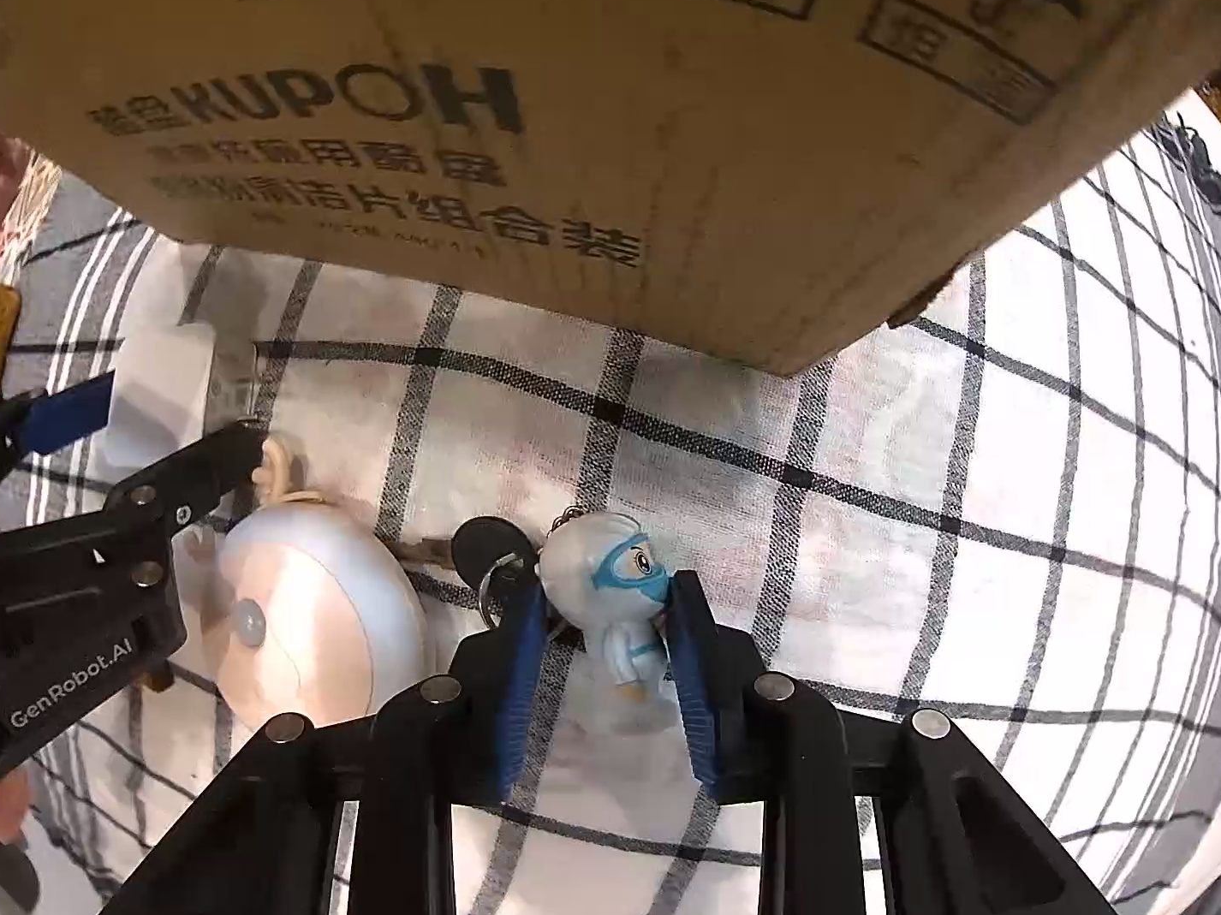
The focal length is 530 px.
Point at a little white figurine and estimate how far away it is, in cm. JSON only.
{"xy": [602, 576], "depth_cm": 10.5}
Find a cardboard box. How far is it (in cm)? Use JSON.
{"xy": [721, 109], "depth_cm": 4.4}
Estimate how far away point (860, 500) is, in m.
0.131
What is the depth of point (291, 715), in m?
0.066
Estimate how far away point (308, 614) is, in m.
0.099
